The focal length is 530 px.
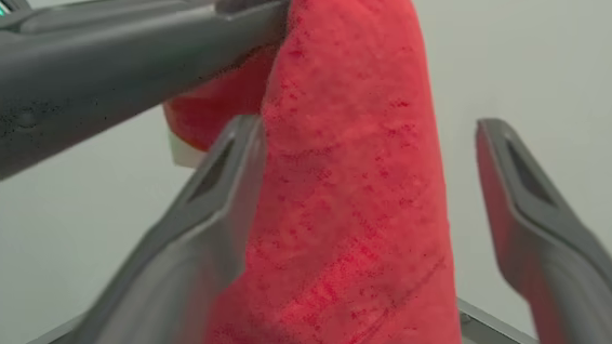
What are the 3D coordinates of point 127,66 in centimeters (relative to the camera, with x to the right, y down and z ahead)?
(-3.4, -2.1, 10.5)

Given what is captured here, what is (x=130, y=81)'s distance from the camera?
0.348 feet

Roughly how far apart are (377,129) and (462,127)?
2.191 ft

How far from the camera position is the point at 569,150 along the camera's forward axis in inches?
26.66

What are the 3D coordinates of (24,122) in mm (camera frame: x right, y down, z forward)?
(-52, -9, 101)

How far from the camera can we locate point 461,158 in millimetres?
754

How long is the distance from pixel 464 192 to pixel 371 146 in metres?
0.681

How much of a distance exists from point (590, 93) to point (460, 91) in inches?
7.11

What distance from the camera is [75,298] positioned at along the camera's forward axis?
2.426 ft

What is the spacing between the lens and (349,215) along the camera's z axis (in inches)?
4.73

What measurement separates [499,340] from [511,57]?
1.588 ft

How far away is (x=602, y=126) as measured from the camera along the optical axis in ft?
2.094

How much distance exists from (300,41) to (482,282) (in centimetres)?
78.1

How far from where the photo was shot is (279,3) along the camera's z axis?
119 mm

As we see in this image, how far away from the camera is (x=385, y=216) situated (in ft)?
0.399

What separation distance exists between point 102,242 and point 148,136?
0.505 ft

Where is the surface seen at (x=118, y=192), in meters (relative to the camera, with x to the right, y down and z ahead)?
(-0.247, 0.024, 0.735)

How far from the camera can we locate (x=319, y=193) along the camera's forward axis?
0.389 ft
